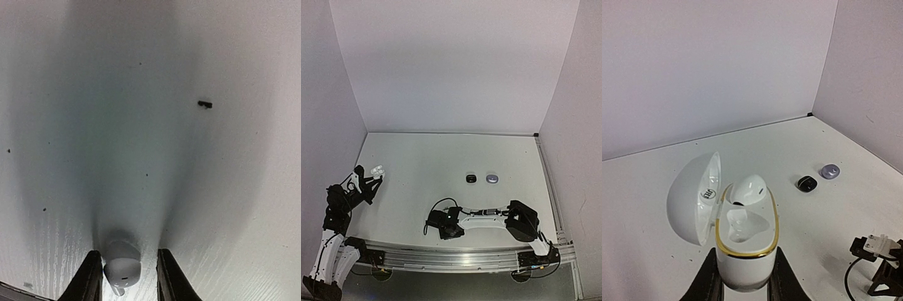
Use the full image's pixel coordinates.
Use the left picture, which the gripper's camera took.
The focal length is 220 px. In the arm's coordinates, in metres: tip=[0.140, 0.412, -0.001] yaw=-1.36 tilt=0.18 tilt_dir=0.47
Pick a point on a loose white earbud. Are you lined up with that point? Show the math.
Loose white earbud: pixel (121, 270)
Spot straight below the gripper: (130, 260)
Gap right in the image ≈ -0.004 m
Gap up in the image ≈ 0.002 m
Image right, in the arm's axes = (cos(yaw), sin(yaw)) = (cos(-1.36), sin(-1.36)) = (0.209, -0.978)
Image up, in the arm's axes = (-sin(yaw), cos(yaw)) = (0.978, 0.209)
Move = gap right × image right + gap up × image up = -0.004 × (0.209, -0.978) + 0.002 × (0.978, 0.209) = (0.001, 0.004) m
New position = tip + move = (0.140, 0.412) + (0.001, 0.004) = (0.141, 0.416) m
Length of the move = √(0.001² + 0.004²) = 0.004 m
Lined up (within 0.02 m)? 0.004 < 0.02, so yes
